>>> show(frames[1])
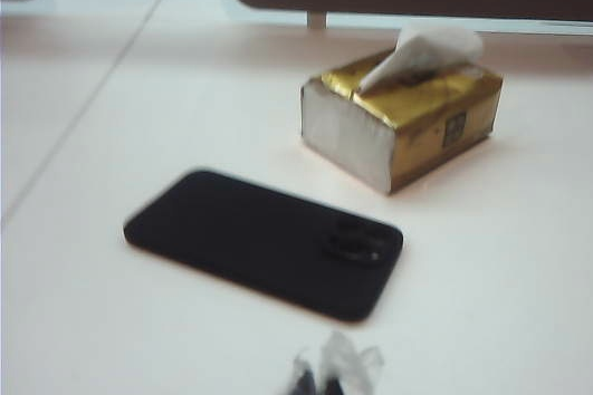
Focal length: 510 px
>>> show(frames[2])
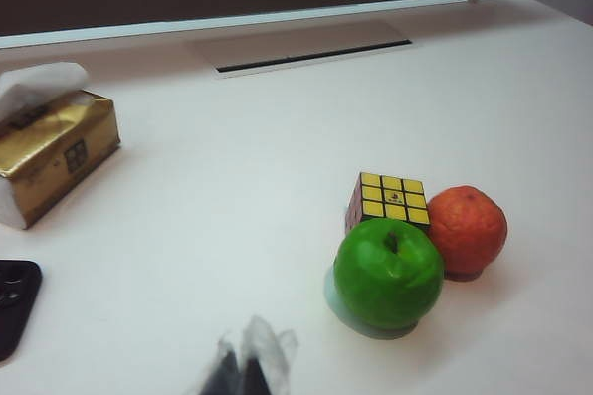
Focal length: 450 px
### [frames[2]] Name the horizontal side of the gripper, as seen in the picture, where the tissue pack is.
left

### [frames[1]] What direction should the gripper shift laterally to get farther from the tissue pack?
left

